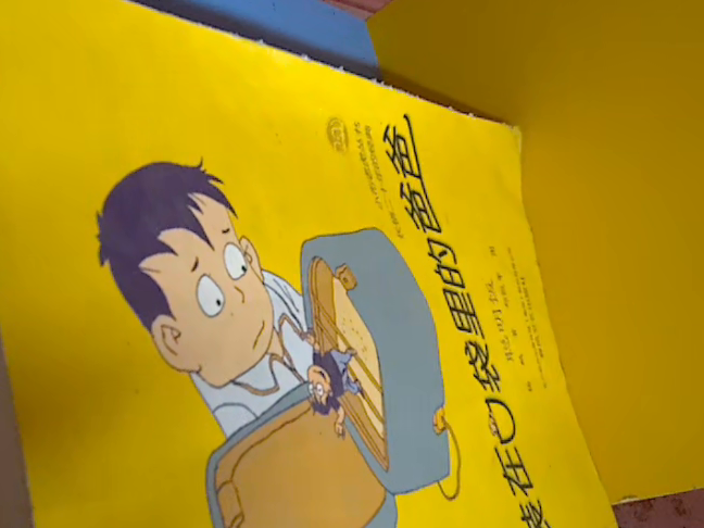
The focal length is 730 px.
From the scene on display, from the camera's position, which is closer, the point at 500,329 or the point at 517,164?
the point at 500,329

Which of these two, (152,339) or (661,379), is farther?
(661,379)

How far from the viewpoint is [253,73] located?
0.544 ft

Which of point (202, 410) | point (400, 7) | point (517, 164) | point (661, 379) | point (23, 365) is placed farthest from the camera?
point (400, 7)

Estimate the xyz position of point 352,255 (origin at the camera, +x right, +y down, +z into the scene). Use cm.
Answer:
(-0.1, -0.2, 17.6)

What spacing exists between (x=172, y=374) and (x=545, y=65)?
202 mm

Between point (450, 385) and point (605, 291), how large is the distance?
93mm

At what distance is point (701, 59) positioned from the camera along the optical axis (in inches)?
9.63

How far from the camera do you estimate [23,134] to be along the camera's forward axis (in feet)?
0.37

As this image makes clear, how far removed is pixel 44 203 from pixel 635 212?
20.2 centimetres

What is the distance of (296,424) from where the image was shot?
5.54 inches

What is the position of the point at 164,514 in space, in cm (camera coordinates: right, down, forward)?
(-2.9, 3.6, 11.0)

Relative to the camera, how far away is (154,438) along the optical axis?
113 millimetres

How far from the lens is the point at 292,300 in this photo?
0.500ft

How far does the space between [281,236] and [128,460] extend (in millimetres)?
61

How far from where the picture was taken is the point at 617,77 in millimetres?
259

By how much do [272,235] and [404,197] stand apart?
0.06 metres

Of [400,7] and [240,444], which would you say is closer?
[240,444]

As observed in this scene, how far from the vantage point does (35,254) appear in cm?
10.6

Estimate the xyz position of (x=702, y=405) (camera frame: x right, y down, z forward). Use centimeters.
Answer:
(10.9, 4.2, 24.3)

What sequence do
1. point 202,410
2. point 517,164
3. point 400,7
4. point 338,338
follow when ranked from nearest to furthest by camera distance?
1. point 202,410
2. point 338,338
3. point 517,164
4. point 400,7

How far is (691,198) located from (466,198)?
72 mm

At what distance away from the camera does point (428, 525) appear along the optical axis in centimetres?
16.6
